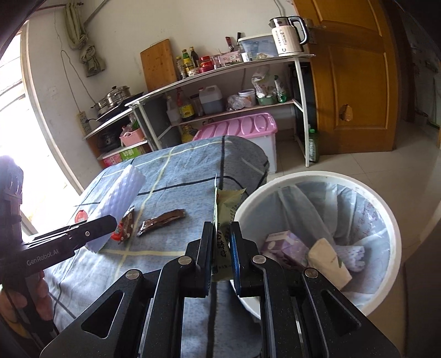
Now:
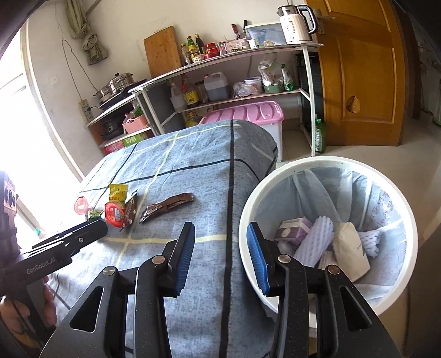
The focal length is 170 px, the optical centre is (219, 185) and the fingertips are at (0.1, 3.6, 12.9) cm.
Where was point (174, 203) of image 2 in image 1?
[168, 219]
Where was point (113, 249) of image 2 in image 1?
[113, 260]
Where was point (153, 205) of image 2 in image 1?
[149, 220]
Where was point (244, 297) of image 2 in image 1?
[230, 303]
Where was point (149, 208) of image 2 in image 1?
[145, 223]
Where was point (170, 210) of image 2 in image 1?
[164, 225]
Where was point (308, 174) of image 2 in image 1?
[293, 189]
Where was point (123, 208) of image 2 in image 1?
[121, 223]
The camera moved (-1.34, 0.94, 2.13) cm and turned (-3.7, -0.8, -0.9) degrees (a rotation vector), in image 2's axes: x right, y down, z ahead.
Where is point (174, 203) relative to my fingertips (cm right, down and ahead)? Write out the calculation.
Match in image 1: (168, 219)
Lens distortion: small
Corrected for the turn = (168, 219) rotated by (3.7, 0.8, 0.9) degrees = (171, 207)
Shift in y = 207 - 203 = 4 px, too small to triangulate
Depth ≈ 24.0 cm
Right of the camera ≈ -6.5 cm
Down from the camera ≈ 2.6 cm
Offset = (right, down, depth) - fingertips = (-6.5, 2.6, 24.0) - (0.1, 3.6, 12.9) = (-6.6, -1.0, 11.1) cm
If I closed now, would that point be between the fingertips? no
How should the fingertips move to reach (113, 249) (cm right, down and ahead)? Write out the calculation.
Match in image 1: (113, 260)
Lens distortion: too large to triangulate
Depth ≈ 21.6 cm
Right of the camera ≈ -16.6 cm
Down from the camera ≈ 10.2 cm
Offset = (right, down, depth) - fingertips = (-16.6, 10.2, 21.6) - (0.1, 3.6, 12.9) = (-16.7, 6.6, 8.7) cm
If I closed now, would that point be between the fingertips? no
